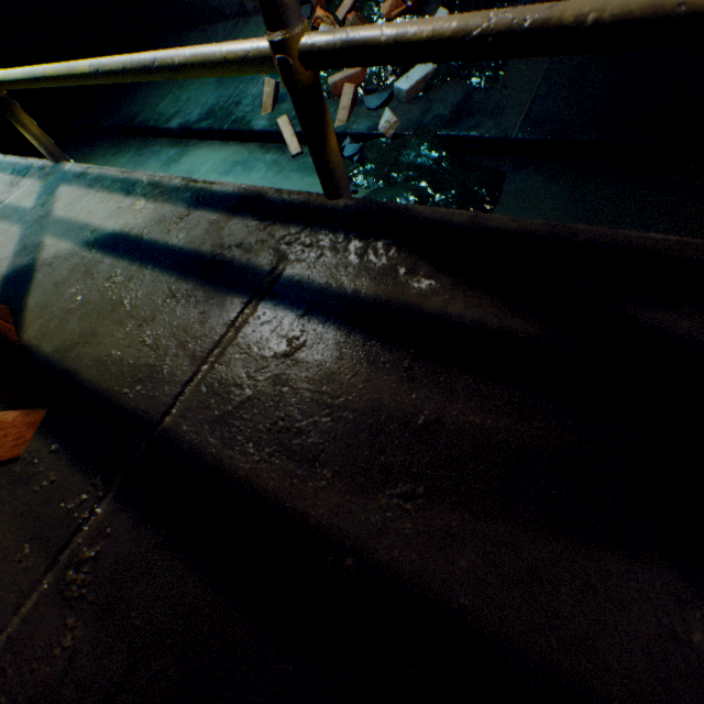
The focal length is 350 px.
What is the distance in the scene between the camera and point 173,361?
0.64m

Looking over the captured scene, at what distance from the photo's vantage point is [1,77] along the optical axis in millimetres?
1014

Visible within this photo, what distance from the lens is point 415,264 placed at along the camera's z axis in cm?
62

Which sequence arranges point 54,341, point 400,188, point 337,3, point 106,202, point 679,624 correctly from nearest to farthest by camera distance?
point 679,624
point 54,341
point 106,202
point 400,188
point 337,3

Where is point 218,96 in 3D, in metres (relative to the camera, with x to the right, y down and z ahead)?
(-1.35, -2.58, 3.55)

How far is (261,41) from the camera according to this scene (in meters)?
0.58

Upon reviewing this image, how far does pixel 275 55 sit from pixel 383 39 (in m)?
0.19

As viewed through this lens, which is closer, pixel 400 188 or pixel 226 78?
pixel 400 188

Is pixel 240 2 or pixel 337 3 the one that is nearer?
pixel 337 3

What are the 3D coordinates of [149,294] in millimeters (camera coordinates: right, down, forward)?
(-438, -125, 760)

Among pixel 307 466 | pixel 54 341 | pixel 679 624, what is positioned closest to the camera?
pixel 679 624

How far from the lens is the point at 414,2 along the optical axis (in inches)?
106

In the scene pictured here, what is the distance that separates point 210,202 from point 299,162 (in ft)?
7.34

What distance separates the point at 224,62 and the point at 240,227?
29 cm

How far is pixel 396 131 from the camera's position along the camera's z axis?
2.47m

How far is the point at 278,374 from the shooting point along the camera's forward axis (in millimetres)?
566

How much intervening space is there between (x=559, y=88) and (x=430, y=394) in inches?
106

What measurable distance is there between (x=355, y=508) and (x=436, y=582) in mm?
116

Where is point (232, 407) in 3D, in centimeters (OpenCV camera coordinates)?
(-19, 9, 56)

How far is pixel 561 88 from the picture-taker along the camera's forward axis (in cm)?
219

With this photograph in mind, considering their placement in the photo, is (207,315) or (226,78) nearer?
(207,315)

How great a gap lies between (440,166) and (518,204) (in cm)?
59

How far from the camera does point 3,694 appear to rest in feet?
1.39
